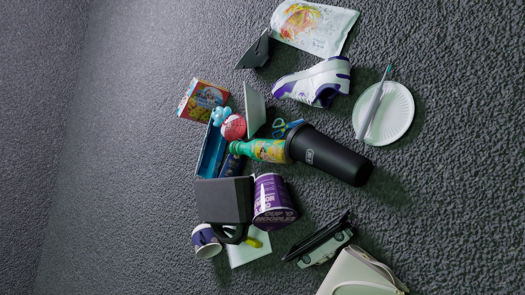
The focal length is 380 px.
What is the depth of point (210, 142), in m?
1.248
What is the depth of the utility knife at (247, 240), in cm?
113.4
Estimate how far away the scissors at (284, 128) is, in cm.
109.4
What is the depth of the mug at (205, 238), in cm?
120.3
